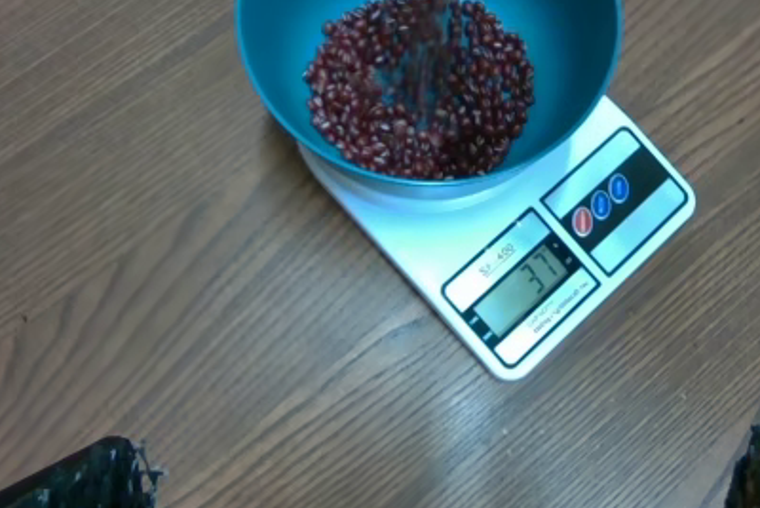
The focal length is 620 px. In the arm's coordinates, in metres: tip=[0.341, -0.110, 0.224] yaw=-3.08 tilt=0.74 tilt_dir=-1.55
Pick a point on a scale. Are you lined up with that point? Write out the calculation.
Scale: at (515, 254)
Where the gripper would land if it went straight down: (425, 447)
Offset right in the picture ≈ 0.046 m
Offset up in the picture ≈ 0.098 m
Picture right, in the arm's axes = (cos(yaw), sin(yaw)) = (cos(-3.08), sin(-3.08)) = (-0.998, -0.062)
Picture up, in the arm's axes = (-sin(yaw), cos(yaw)) = (0.062, -0.998)
Move = offset right × picture right + offset up × picture up = 0.046 × (-0.998, -0.062) + 0.098 × (0.062, -0.998) = (-0.040, -0.101) m
New position = tip + move = (0.341, -0.110) + (-0.040, -0.101) = (0.301, -0.211) m
Distance to move = √((-0.040)² + (-0.101)²) = 0.109 m
Lined up (within 0.02 m)? 0.109 ≥ 0.02, so no
